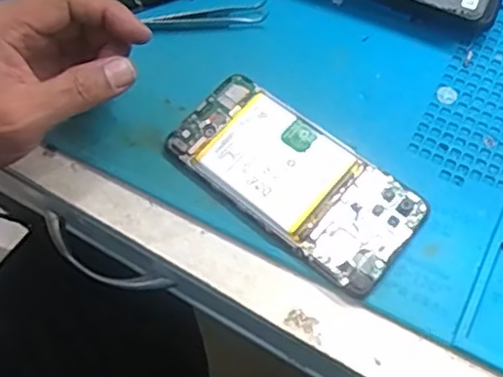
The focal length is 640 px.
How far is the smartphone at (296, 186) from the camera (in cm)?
38.5
